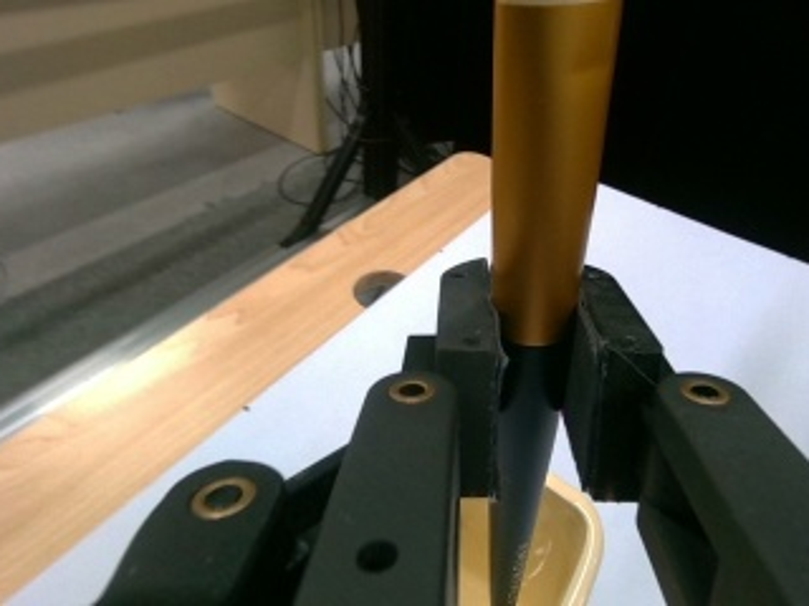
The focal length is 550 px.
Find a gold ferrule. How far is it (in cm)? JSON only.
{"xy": [554, 36], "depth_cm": 6.6}
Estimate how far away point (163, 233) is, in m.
1.51
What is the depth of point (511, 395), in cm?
9.6
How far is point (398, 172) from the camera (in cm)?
164.9
